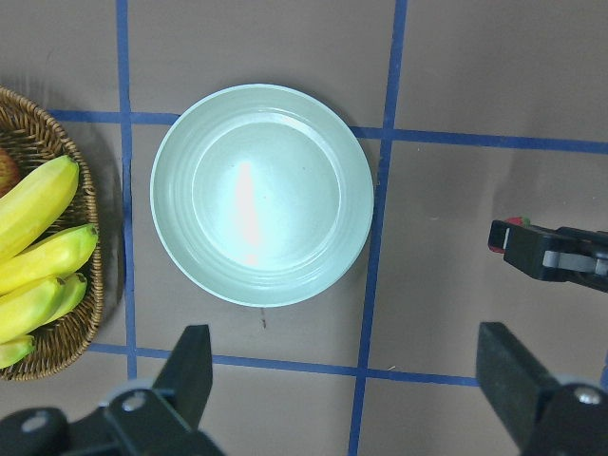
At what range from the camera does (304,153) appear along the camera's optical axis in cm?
39.8

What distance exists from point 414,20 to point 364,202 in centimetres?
15.9

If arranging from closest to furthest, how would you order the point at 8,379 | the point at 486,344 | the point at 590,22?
the point at 486,344, the point at 590,22, the point at 8,379

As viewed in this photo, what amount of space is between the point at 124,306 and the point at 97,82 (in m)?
0.217

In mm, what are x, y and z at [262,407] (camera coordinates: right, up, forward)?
(-51, -190, 466)

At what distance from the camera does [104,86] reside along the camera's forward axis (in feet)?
1.315

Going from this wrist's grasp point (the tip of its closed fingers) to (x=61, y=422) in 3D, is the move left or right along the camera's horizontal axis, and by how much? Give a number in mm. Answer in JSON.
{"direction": "left", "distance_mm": 65}

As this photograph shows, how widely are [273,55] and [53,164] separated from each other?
0.204m

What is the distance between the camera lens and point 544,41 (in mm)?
371

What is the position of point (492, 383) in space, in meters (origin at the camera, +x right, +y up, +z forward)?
(0.054, -0.047, 0.133)

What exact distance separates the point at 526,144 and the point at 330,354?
0.270 meters

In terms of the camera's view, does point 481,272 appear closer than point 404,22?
No

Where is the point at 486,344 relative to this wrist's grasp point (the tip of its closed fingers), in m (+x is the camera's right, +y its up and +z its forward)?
(0.043, 0.002, -0.022)

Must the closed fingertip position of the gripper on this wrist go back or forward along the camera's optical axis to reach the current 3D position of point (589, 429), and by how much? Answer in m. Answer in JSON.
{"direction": "back", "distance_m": 0.071}

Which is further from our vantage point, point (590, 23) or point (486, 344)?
point (590, 23)

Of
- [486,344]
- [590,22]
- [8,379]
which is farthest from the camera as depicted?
[8,379]

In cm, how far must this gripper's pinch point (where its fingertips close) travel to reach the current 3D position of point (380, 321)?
28.8

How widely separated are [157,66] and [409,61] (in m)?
0.222

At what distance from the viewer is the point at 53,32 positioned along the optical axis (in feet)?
1.289

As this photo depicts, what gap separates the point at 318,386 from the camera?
45.7 centimetres

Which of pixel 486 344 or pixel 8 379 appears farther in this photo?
pixel 8 379

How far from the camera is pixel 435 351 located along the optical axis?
1.444 ft

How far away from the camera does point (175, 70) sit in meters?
0.394

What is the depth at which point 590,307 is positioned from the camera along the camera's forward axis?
1.377 ft

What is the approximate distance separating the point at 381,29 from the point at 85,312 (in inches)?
14.68

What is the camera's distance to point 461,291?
0.424m

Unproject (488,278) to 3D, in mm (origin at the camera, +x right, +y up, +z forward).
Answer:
(167, -50, 420)
